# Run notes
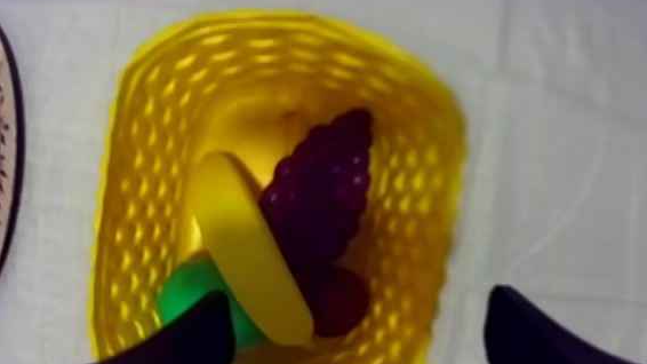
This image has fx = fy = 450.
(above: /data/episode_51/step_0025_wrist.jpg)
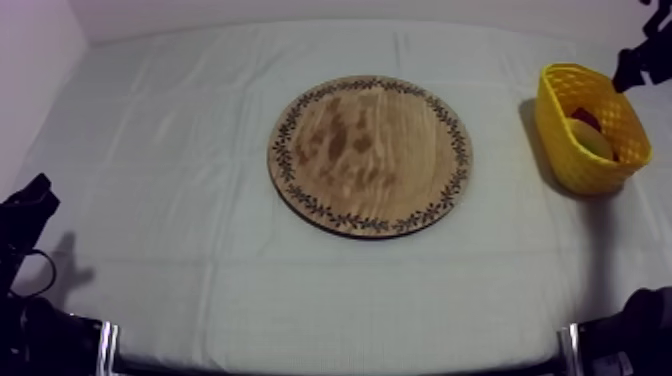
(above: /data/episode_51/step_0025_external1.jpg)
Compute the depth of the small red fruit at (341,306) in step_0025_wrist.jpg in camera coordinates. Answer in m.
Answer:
0.269 metres
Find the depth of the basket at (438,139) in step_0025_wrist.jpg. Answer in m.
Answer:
0.241 metres
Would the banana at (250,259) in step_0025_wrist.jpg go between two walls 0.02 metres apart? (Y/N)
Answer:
N
